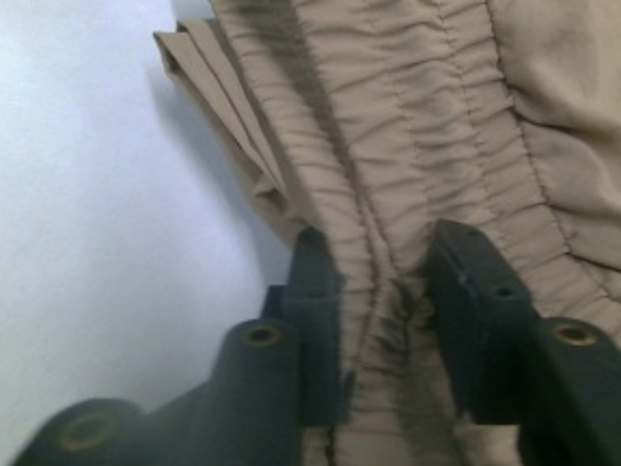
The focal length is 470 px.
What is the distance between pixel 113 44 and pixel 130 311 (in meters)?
0.07

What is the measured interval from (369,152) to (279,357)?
42mm

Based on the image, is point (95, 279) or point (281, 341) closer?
point (281, 341)

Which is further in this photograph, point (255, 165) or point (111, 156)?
point (111, 156)

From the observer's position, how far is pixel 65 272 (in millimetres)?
105

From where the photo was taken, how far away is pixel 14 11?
0.412ft

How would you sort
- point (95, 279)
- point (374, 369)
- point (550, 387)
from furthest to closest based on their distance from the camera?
point (95, 279), point (374, 369), point (550, 387)

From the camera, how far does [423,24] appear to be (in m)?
0.09

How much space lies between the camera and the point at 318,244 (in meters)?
0.08

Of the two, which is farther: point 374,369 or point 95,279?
point 95,279

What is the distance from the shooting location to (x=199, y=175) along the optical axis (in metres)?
0.12

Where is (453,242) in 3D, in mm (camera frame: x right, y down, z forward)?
(25, 2, 79)

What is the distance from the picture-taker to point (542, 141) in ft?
0.30

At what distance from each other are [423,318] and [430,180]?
0.085 ft

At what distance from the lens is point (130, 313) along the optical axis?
104 mm

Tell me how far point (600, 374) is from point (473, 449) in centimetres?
3.2

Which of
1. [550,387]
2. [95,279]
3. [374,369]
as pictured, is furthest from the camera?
[95,279]

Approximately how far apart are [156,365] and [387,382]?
49 millimetres

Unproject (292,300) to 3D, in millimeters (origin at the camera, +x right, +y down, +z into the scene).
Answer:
(-2, 10, 66)

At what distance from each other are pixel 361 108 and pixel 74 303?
0.237ft

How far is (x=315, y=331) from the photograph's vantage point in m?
0.07

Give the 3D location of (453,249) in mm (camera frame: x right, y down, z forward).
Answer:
(24, 3, 77)

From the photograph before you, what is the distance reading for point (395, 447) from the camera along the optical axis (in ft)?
0.26
